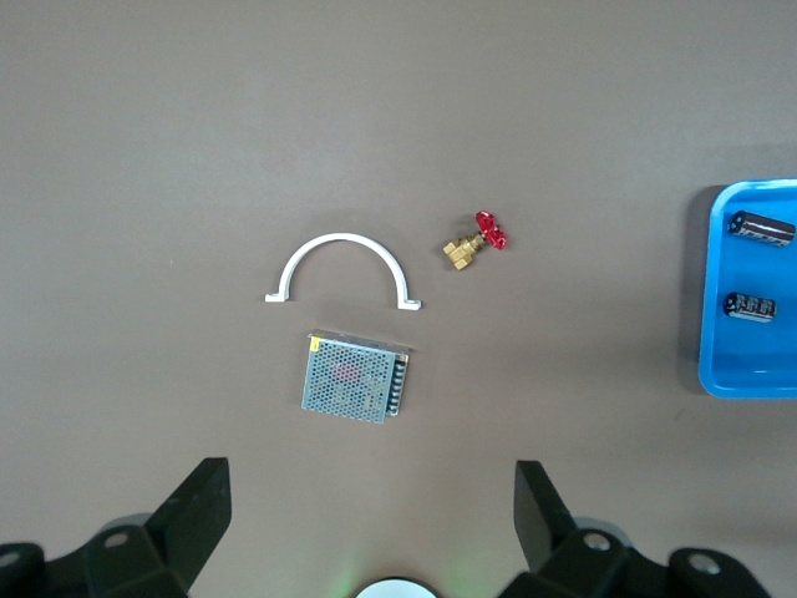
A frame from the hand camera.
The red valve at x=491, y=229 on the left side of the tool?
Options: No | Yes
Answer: No
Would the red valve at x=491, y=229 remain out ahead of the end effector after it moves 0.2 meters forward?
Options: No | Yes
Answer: Yes
